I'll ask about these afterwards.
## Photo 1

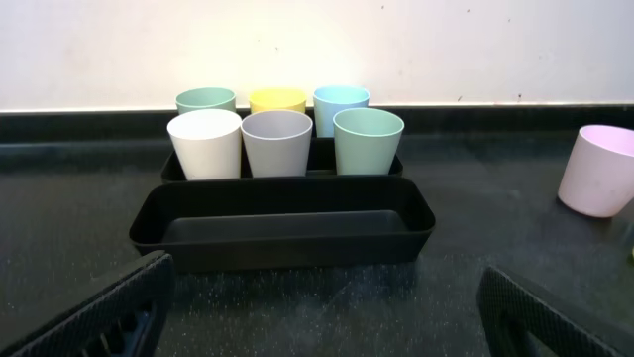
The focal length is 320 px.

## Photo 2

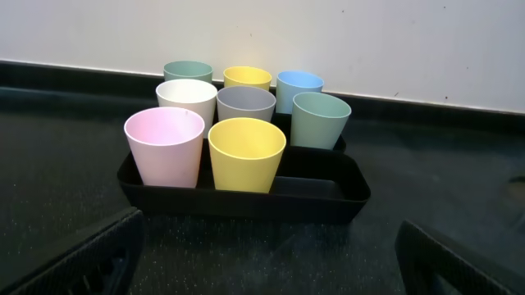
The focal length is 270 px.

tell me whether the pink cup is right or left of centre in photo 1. Right
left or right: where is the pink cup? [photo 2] Left
